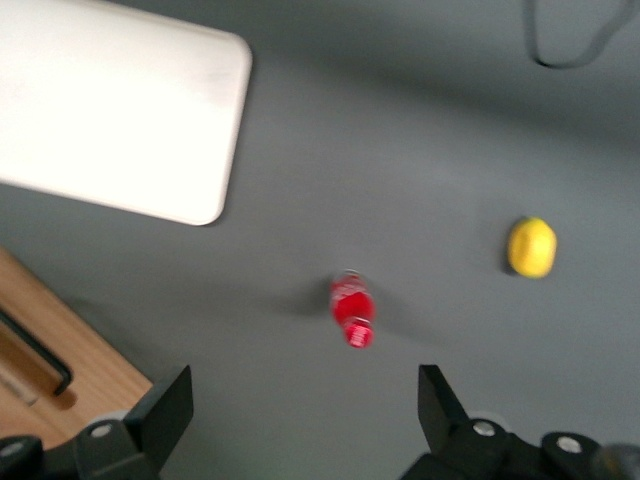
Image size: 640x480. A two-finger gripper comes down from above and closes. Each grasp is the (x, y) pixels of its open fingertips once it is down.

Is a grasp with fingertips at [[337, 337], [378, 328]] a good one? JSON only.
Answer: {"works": true}

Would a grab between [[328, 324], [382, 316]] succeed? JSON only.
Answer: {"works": true}

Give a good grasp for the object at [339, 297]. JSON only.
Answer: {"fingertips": [[332, 320], [380, 319]]}

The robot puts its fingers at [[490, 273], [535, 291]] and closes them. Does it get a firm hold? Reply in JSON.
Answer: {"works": false, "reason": "misses"}

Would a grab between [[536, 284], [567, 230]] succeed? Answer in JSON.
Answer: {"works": false, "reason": "slips"}

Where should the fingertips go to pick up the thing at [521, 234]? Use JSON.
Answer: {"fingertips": [[503, 242], [556, 253]]}

